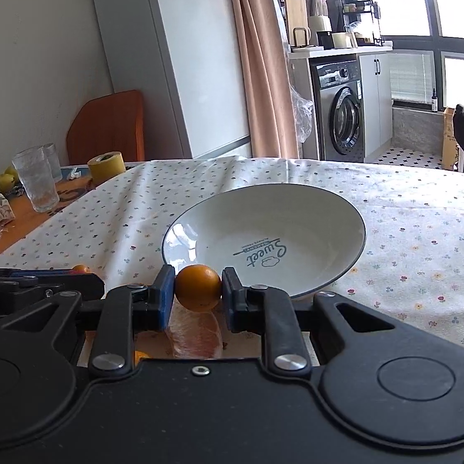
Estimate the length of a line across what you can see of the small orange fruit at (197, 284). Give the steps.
Real size ≈ 2.0 cm
Endpoints: (197, 264), (197, 311)
Size in pixels = 311 - 264 = 47 px
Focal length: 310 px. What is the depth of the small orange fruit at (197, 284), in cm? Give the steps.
Distance from the camera = focal length * real size / size in pixels = 310 * 2.0 / 47 = 13.2 cm
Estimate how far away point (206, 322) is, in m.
0.22
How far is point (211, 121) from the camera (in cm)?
119.5
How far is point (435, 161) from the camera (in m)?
1.98
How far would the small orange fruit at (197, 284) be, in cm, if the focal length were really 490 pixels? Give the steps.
Distance from the camera = focal length * real size / size in pixels = 490 * 2.0 / 47 = 20.9 cm
